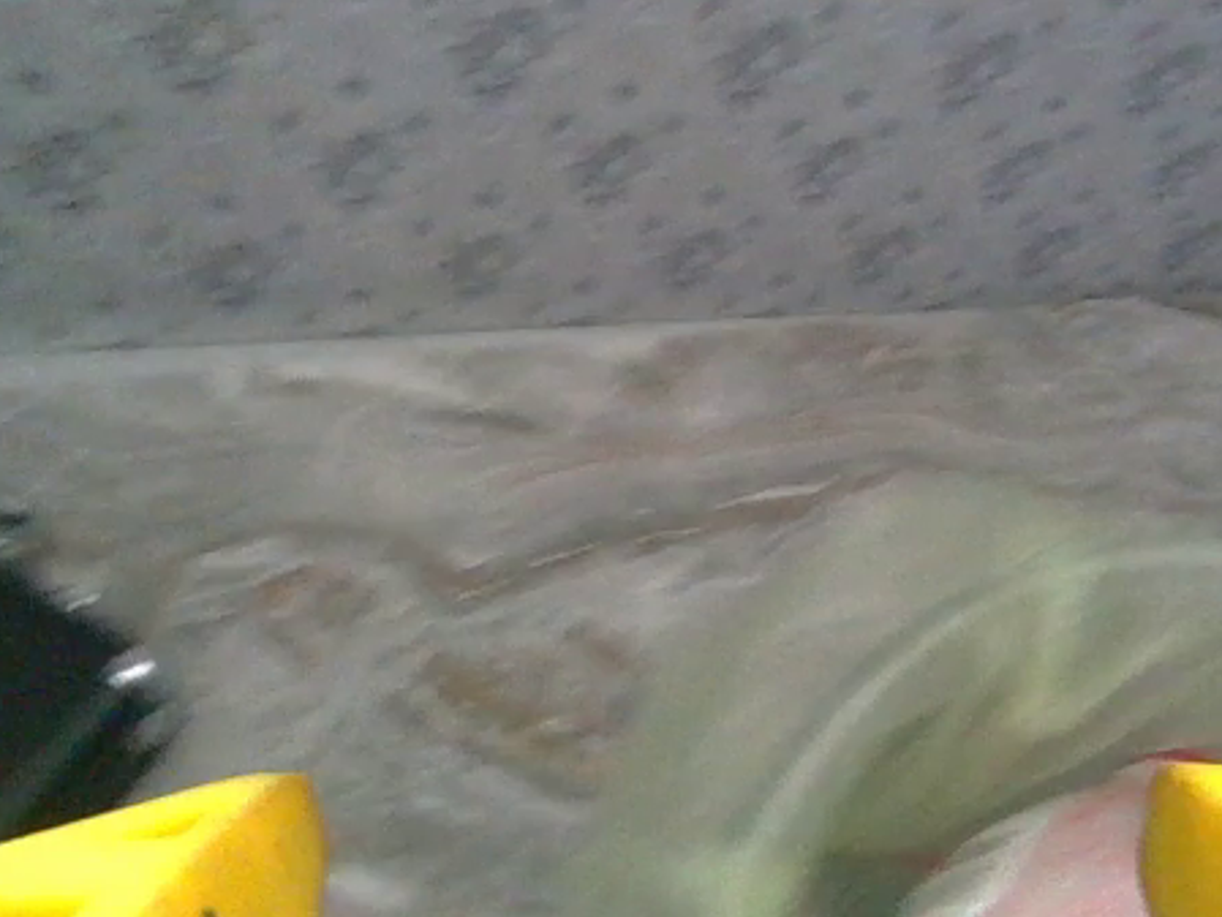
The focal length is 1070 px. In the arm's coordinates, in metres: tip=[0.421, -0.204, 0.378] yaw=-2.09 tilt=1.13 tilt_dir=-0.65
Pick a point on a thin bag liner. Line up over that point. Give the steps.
Thin bag liner: at (975, 646)
Spot straight below the gripper: below the image
Offset right in the image ≈ 0.066 m
Offset up in the image ≈ 0.061 m
Image right, in the arm's axes = (cos(yaw), sin(yaw)) = (cos(-2.09), sin(-2.09)) = (-0.496, -0.868)
Image up, in the arm's axes = (-sin(yaw), cos(yaw)) = (0.868, -0.496)
Move = offset right × image right + offset up × image up = 0.066 × (-0.496, -0.868) + 0.061 × (0.868, -0.496) = (0.020, -0.088) m
Target = tip + move = (0.421, -0.204) + (0.020, -0.088) = (0.441, -0.292) m
Length of the move = √(0.020² + (-0.088)²) = 0.090 m
Lined up before the move (within 0.02 m)? 0.090 ≥ 0.02, so no
